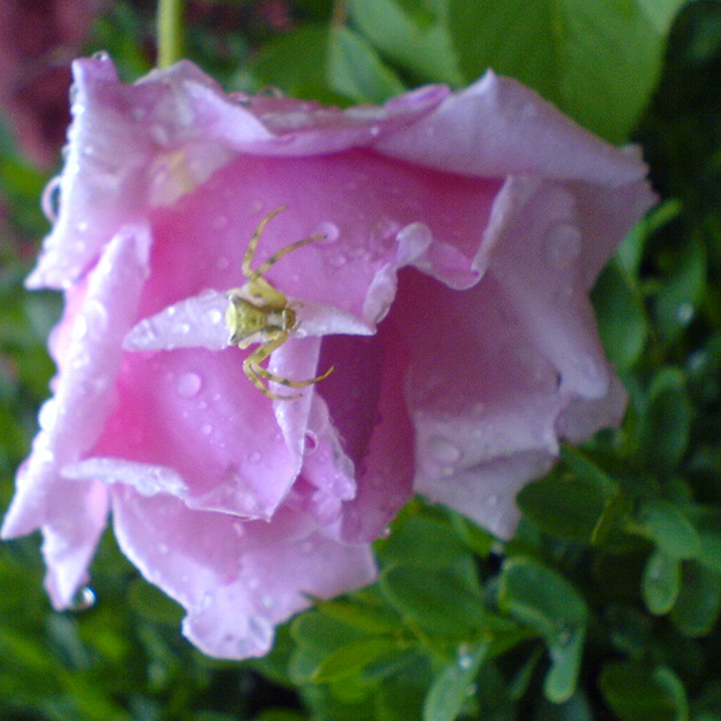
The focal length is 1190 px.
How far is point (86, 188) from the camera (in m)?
0.133
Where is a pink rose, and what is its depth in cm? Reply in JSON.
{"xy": [364, 304], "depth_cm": 12.6}
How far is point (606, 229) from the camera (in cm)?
14.3
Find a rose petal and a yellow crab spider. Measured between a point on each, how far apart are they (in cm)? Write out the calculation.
Rose petal: pixel (80, 378), depth ~ 13.1 cm
Yellow crab spider: pixel (265, 314), depth ~ 12.4 cm
Difference in the image plane ~ 2.1 cm
Depth difference = 13.1 - 12.4 = 0.7 cm
Total distance = sqrt(difference in the image plane**2 + depth difference**2) = sqrt(2.1**2 + 0.7**2) = 2.2 cm
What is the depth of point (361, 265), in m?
0.130
